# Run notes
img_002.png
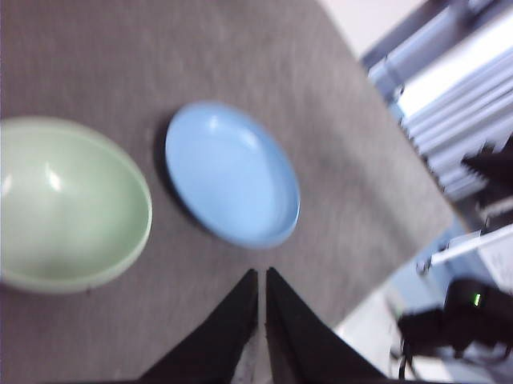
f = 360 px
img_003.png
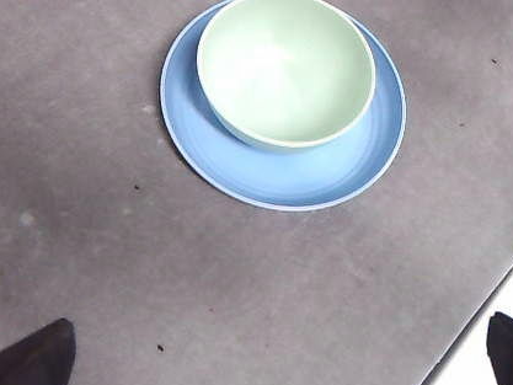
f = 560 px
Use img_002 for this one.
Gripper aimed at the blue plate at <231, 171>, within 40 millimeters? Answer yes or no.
No.
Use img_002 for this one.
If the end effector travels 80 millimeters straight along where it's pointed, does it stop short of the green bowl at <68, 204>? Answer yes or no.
Yes.
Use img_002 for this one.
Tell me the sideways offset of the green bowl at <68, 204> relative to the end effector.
169 millimeters to the left.
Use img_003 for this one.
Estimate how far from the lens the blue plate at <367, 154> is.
464 millimeters.
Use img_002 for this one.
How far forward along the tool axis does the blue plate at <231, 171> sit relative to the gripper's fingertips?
346 millimeters.
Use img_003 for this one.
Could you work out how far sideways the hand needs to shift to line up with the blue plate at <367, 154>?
68 millimeters to the right.
